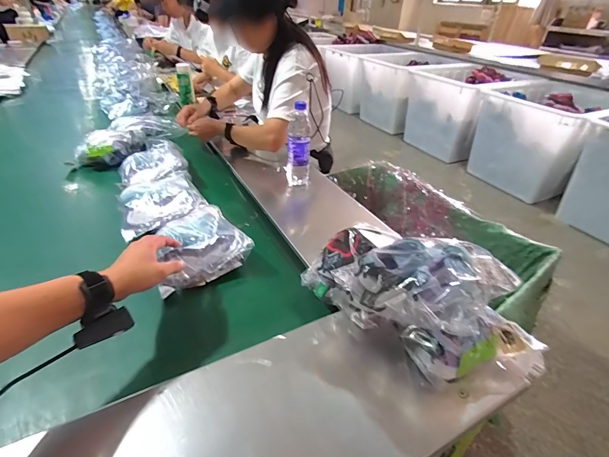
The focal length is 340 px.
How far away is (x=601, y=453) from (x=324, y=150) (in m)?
1.384

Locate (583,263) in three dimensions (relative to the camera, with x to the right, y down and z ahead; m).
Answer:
(1.551, 0.194, 1.866)

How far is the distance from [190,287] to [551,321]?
65.00 inches

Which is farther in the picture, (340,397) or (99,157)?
(99,157)

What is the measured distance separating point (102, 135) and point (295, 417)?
1042 mm

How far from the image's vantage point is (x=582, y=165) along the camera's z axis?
6.575ft

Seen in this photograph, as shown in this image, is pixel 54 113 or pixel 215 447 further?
pixel 54 113

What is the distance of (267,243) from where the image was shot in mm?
822

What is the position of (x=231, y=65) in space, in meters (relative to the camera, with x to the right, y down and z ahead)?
(-0.375, -0.837, 1.730)

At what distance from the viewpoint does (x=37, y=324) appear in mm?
399

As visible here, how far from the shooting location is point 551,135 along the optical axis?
210.3cm

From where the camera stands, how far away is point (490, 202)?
8.511 ft

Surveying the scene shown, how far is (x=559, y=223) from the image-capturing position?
216.9 cm

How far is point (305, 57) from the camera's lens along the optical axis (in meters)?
1.101

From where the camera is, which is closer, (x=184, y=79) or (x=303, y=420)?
(x=303, y=420)

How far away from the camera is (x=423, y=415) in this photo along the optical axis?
19.29 inches

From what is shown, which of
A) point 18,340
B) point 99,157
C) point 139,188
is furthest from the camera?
point 99,157

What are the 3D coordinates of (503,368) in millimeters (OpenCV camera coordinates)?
(303, 214, 513)

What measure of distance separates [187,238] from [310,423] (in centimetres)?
42.1

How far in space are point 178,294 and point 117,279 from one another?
0.616 feet

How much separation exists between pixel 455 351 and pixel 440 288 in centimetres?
10.0

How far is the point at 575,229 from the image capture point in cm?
210.0

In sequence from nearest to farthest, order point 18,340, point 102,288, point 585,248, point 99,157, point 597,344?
point 18,340
point 102,288
point 99,157
point 597,344
point 585,248
